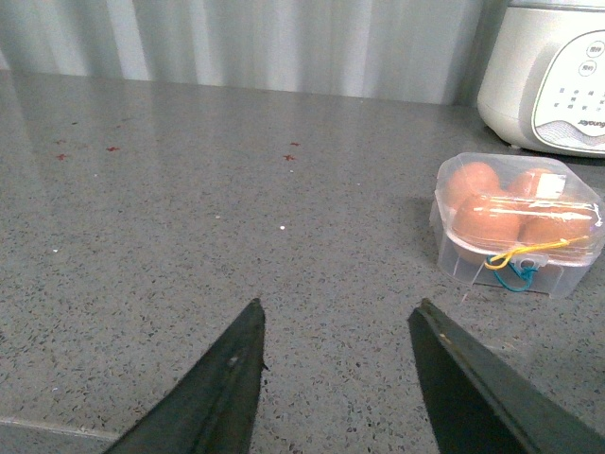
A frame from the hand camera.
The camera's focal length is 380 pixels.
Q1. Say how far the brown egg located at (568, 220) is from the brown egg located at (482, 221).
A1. 5 cm

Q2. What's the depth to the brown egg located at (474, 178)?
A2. 28 cm

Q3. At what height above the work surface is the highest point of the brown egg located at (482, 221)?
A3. 6 cm

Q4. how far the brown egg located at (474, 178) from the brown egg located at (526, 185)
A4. 4 cm

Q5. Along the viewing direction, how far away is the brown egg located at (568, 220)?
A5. 24 cm

